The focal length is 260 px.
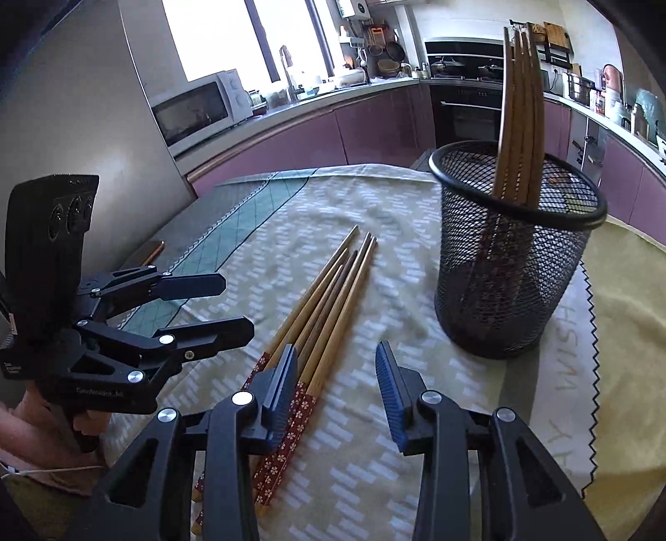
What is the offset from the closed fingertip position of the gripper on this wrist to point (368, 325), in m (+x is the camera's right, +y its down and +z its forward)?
(0.021, -0.012, 0.034)

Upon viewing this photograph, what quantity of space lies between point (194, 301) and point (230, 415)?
7.51 inches

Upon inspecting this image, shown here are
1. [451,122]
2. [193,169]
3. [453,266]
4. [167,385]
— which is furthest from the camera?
[451,122]

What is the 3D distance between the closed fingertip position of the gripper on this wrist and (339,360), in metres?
0.023

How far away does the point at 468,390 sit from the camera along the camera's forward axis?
0.113 meters

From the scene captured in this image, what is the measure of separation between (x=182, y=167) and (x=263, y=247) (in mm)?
497

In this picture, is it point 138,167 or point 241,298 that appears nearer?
point 241,298

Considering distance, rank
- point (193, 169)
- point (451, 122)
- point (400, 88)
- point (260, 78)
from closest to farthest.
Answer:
point (193, 169) < point (260, 78) < point (400, 88) < point (451, 122)

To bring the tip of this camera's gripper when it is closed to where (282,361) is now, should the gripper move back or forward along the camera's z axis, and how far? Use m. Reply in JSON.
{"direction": "back", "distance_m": 0.024}

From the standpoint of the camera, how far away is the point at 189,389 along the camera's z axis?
0.157 m

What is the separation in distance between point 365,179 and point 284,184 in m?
0.134

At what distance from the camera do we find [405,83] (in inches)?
55.25

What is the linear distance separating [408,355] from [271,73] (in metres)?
1.931

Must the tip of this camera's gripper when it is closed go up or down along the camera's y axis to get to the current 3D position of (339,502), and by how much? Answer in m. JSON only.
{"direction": "down", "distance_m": 0.069}

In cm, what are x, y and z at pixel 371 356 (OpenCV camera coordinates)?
(2.2, 4.1, 14.8)

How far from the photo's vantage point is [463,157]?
112 millimetres

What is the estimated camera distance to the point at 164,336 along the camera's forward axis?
0.101m

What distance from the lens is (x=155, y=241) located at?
357 millimetres

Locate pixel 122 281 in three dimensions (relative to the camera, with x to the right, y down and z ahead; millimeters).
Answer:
(-157, -5, 140)

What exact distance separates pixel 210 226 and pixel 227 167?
0.411 m

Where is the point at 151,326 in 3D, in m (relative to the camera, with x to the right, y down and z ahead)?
(-0.193, 0.041, 0.217)

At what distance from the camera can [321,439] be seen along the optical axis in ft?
0.392

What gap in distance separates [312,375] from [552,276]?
13.5 cm

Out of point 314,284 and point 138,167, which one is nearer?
point 314,284

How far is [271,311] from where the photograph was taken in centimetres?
19.3

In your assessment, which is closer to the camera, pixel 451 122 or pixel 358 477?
pixel 358 477

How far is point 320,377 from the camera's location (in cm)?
14.2
